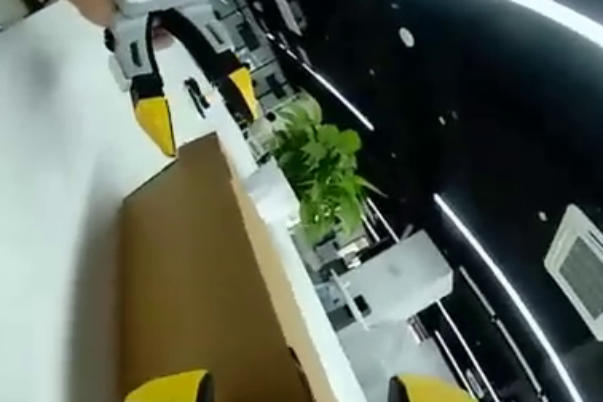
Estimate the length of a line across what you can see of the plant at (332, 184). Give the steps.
Actual size ≈ 35.9 cm
Opposite edges: (298, 106), (352, 230)
Apparent size = sqrt((352 - 298)^2 + (230 - 106)^2) = 135 px
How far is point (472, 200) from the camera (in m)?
3.58
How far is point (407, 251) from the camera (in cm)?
576.3
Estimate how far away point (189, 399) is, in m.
0.09
